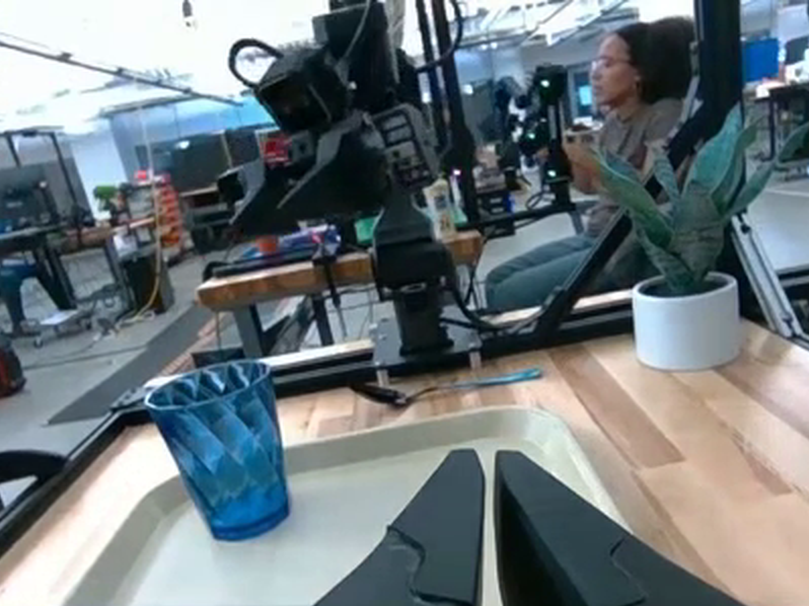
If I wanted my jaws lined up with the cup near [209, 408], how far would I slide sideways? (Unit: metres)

Around 0.168 metres to the left.

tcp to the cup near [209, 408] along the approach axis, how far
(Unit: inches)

Approx. 12.2 inches.

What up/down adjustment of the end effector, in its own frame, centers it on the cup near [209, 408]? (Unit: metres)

Go 0.120 metres down.

